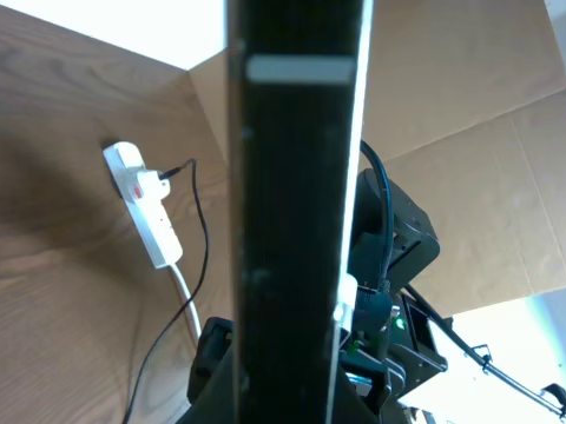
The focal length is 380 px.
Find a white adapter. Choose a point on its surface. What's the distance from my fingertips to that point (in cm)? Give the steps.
Where the fingertips would meet: pixel (278, 347), depth: about 9.5 cm
White adapter: pixel (144, 189), depth: about 57.0 cm
Forward = object depth - fingertip depth = 57.0 - 9.5 = 47.5 cm
Right of the fingertips: about -20.5 cm
Down from the fingertips: about -6.9 cm
Straight-line distance = sqrt(forward^2 + right^2 + down^2) = sqrt(47.5^2 + (-20.5)^2 + (-6.9)^2) = 52.2 cm
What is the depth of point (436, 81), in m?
0.816
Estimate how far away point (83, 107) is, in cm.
58.3
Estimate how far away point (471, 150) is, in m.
0.822
